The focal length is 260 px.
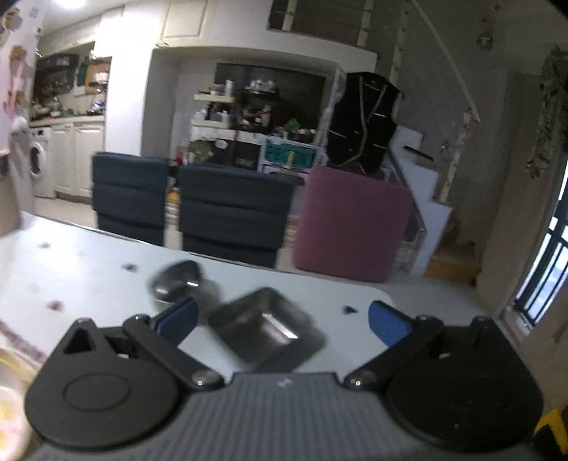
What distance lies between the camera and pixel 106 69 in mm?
1764

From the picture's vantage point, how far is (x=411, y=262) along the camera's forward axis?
7.076 feet

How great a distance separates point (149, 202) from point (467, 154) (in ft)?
8.477

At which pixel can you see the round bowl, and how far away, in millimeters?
(176,282), 414 millimeters

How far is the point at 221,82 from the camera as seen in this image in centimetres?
194.0

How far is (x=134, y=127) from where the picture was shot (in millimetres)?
1772

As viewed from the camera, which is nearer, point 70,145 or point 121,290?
point 121,290

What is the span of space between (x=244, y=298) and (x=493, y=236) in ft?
8.913

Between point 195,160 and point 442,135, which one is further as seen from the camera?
point 195,160

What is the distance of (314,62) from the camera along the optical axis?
5.274 ft

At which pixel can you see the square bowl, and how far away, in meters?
(268,328), 0.393 meters

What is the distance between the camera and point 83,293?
35.4 cm

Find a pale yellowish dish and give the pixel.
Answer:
(11, 383)

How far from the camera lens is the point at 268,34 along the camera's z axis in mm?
1410

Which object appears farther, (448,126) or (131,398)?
(448,126)

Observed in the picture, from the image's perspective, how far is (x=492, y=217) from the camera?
81.49 inches

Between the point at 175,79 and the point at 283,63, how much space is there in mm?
1034

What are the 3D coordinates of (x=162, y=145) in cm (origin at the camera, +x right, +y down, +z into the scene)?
(-115.2, -91.2, 216.7)

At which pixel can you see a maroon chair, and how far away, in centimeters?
(350,223), 178.5 centimeters

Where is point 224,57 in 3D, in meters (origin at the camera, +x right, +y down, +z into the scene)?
(-0.502, -1.544, 1.751)

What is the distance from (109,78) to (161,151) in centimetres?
91.3
